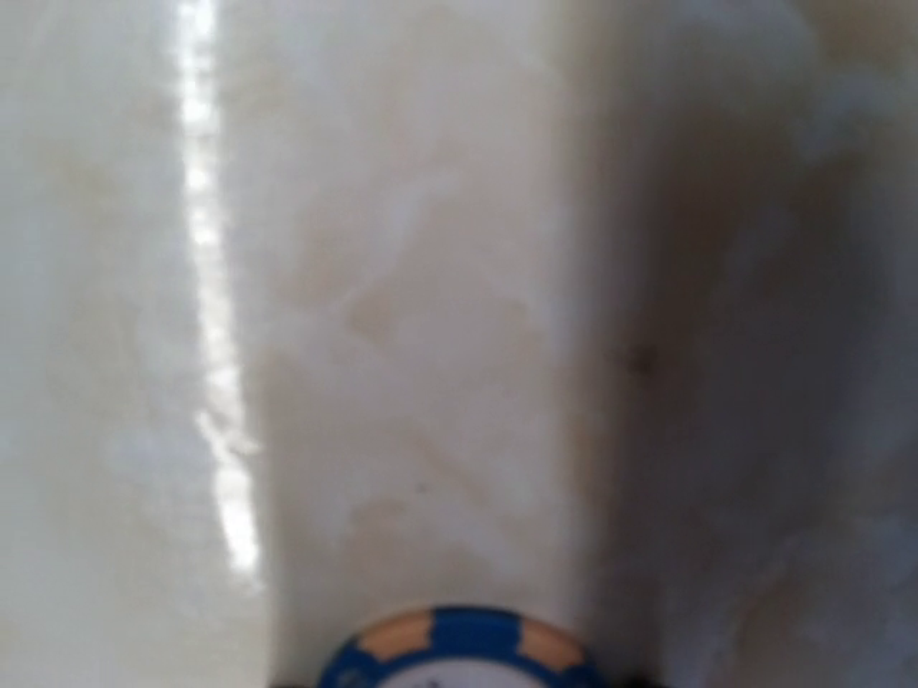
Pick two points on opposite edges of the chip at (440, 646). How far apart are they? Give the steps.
True span ≈ 3.1 cm
Edge pixels: (342, 646), (581, 646)
Span in pixels = 581 - 342 = 239 px
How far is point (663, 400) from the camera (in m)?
0.078
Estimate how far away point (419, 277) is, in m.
0.073
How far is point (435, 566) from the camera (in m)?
0.085
